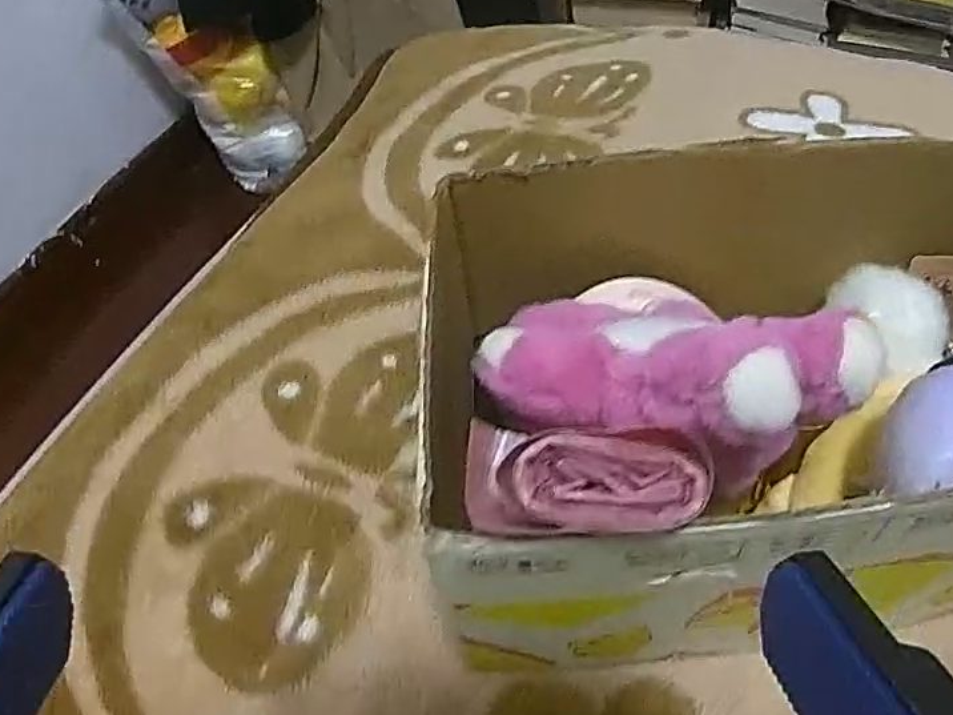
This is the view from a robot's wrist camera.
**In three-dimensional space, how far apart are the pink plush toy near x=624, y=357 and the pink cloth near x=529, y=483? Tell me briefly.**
4.4 centimeters

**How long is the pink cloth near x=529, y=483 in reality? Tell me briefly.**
Best guess, 5.6 centimeters.

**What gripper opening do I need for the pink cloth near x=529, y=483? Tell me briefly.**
Roughly 2.2 centimeters.

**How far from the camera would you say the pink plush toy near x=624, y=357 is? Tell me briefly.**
Somewhere near 20.2 centimeters.

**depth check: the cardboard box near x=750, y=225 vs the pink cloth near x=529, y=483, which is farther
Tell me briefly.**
The cardboard box is deeper.

